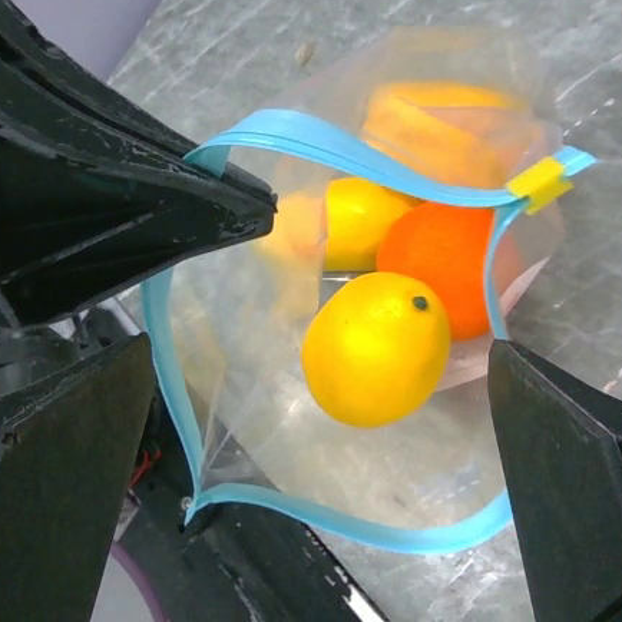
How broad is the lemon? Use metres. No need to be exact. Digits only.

0.07

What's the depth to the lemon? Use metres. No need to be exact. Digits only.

0.27

